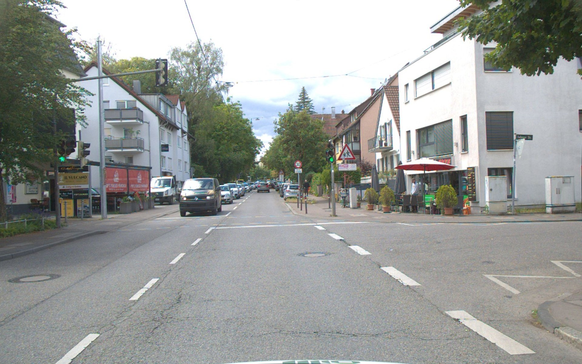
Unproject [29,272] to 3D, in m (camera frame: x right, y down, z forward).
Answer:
(-5.07, 1.70, 9.33)

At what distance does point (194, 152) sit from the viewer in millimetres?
72382

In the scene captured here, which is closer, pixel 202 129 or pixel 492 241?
pixel 492 241

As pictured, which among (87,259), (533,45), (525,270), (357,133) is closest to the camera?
(533,45)

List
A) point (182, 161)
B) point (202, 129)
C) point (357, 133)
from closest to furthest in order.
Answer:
point (357, 133)
point (182, 161)
point (202, 129)

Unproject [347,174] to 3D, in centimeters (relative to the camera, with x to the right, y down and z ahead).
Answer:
(419, -37, 3967)

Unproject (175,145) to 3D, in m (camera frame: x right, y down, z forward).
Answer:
(-13.75, -3.70, 55.94)

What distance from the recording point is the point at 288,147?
38.5 meters

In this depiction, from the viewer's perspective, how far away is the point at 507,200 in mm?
22097

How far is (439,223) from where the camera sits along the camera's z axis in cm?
1781

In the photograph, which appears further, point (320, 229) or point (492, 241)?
point (320, 229)

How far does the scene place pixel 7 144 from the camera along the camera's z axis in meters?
15.4

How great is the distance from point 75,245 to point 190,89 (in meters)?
58.8

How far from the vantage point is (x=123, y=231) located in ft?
59.4

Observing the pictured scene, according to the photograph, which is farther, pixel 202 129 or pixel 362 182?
pixel 202 129

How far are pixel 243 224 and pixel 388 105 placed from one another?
25037 millimetres

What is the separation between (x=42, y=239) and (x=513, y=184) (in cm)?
1929

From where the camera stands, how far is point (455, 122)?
78.5 ft

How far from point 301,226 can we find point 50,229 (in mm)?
9023

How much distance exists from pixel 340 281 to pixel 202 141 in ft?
217

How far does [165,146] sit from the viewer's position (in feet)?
169

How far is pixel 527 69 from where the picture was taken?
8765mm

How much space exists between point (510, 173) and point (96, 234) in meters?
17.9
